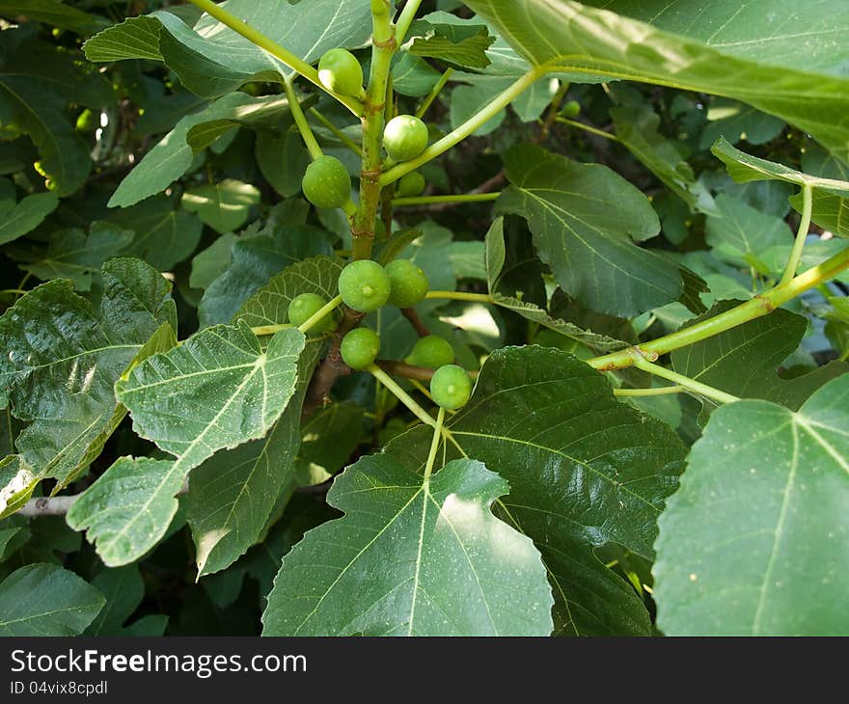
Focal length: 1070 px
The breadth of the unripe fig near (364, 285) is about 2.4 centimeters.
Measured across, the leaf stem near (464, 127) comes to 0.6 centimeters.
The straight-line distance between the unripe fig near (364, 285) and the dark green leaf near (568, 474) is 12.9 centimeters.
